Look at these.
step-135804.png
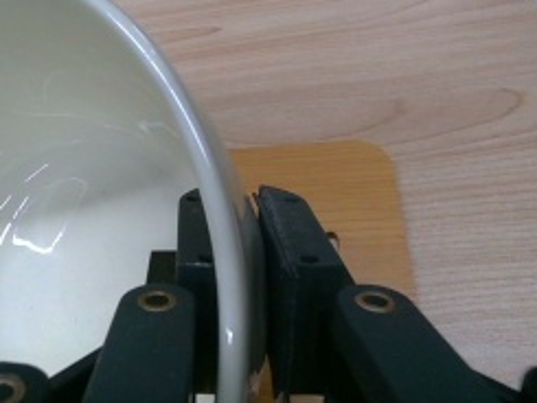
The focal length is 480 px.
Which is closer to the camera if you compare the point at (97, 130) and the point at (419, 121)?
The point at (97, 130)
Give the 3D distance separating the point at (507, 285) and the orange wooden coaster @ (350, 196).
55 mm
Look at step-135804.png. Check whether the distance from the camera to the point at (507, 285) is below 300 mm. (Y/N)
Y
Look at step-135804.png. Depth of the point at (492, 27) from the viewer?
212 mm
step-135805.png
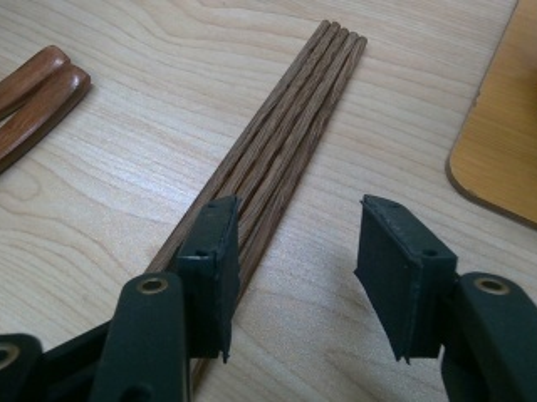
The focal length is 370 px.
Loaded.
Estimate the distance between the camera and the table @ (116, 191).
139 mm
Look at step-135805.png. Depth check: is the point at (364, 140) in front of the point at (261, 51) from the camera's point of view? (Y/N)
Y
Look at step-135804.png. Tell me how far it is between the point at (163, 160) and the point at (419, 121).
99 mm
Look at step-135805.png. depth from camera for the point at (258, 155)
140 mm
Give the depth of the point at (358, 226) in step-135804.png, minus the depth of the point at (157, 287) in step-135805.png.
99 mm
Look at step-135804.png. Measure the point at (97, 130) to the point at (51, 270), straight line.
56 mm
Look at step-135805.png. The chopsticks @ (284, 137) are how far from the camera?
143 mm
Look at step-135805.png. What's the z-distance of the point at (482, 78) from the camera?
155 mm
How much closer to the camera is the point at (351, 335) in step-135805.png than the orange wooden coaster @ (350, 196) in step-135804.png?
60 mm
